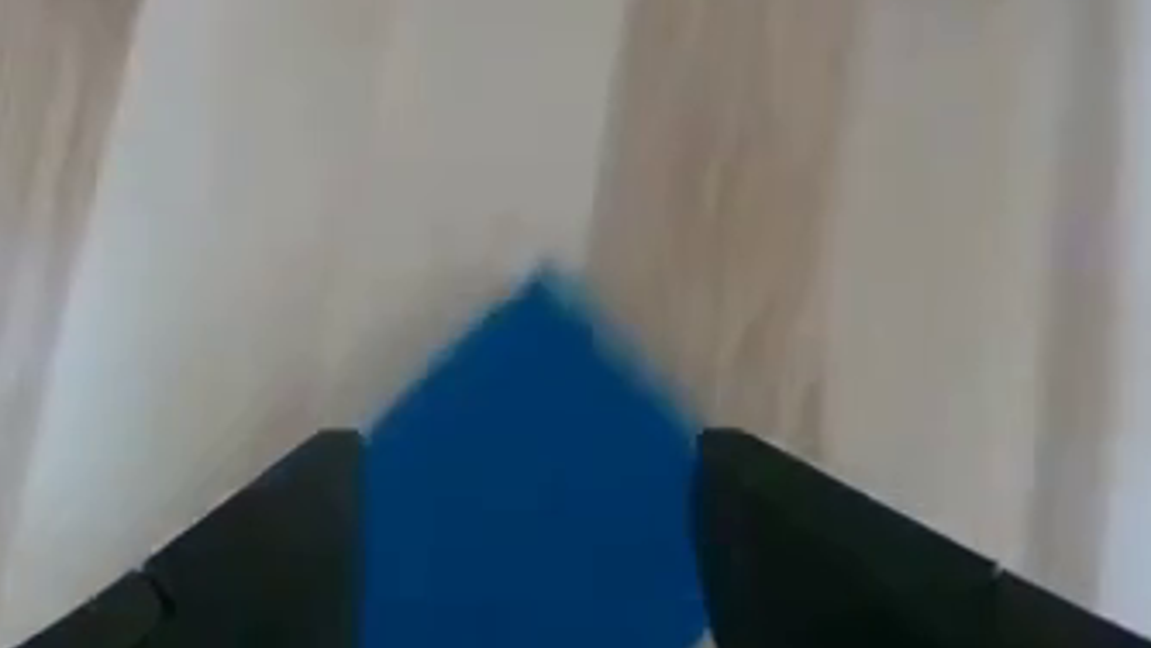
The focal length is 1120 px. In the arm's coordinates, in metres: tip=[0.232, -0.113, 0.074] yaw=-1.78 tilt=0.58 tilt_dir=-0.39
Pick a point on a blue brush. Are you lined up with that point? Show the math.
Blue brush: at (532, 594)
Spot straight below the gripper: (442, 512)
Error right in the image ≈ 0.015 m
Error up in the image ≈ -0.014 m
Image right, in the arm's axes = (cos(yaw), sin(yaw)) = (cos(-1.78), sin(-1.78)) = (-0.208, -0.978)
Image up, in the arm's axes = (-sin(yaw), cos(yaw)) = (0.978, -0.208)
Move = error right × image right + error up × image up = 0.015 × (-0.208, -0.978) + (-0.014) × (0.978, -0.208) = (-0.017, -0.012) m
New position = tip + move = (0.232, -0.113) + (-0.017, -0.012) = (0.215, -0.125) m
Distance to move = √((-0.017)² + (-0.012)²) = 0.021 m
Lined up (within 0.02 m)? 0.021 ≥ 0.02, so no
